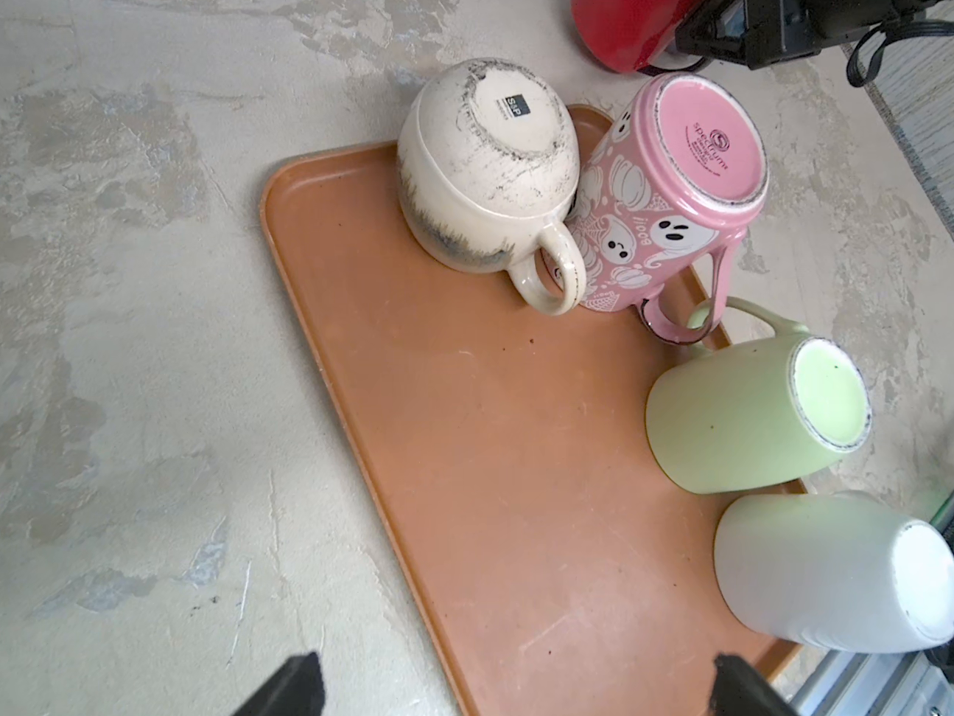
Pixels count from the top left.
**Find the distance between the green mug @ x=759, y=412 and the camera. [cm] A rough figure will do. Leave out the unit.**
26

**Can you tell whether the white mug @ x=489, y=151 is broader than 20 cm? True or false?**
False

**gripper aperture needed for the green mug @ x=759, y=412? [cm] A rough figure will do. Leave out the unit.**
12

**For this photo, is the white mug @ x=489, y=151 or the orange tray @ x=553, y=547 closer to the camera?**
white mug

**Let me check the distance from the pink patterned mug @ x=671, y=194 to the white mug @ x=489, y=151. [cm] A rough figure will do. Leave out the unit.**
9

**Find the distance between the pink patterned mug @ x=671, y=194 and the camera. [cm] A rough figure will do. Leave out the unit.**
24

